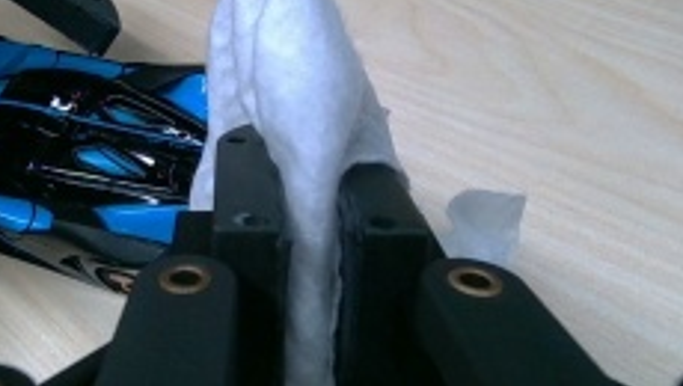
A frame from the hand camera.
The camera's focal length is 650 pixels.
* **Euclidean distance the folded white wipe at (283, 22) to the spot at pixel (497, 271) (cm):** 4.6
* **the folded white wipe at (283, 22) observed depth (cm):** 9.4
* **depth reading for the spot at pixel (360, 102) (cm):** 9.6
